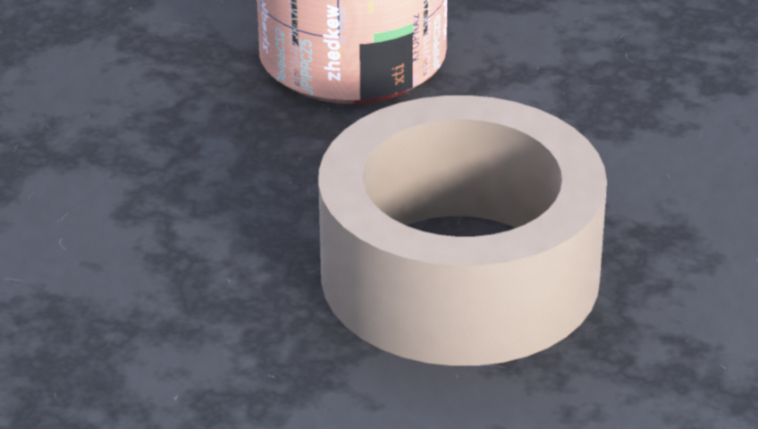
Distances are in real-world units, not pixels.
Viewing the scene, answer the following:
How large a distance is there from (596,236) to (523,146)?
2.25 inches

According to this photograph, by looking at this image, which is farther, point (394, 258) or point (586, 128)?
point (586, 128)

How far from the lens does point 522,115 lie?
0.849 m

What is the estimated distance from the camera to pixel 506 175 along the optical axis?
2.814 feet

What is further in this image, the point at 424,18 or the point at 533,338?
the point at 424,18

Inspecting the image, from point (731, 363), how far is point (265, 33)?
264mm

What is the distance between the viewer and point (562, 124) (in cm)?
84.4

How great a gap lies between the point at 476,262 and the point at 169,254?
145 millimetres

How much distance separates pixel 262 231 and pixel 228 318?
0.056m

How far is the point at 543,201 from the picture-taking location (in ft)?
2.780

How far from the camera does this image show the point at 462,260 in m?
0.776

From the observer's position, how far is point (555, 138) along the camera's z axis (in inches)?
32.93

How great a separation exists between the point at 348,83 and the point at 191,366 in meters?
0.178

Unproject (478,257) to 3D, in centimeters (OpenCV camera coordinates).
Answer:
(3.6, 1.6, 77.7)

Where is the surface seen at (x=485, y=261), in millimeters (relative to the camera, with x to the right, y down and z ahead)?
(39, 17, 775)

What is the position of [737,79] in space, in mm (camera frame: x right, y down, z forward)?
(160, -60, 955)

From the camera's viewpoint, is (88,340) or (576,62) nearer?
(88,340)

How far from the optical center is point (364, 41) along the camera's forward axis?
3.004 ft

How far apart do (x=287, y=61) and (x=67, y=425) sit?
22.4 cm

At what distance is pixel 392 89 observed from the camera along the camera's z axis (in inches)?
36.81

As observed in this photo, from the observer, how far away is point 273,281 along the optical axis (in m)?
0.843
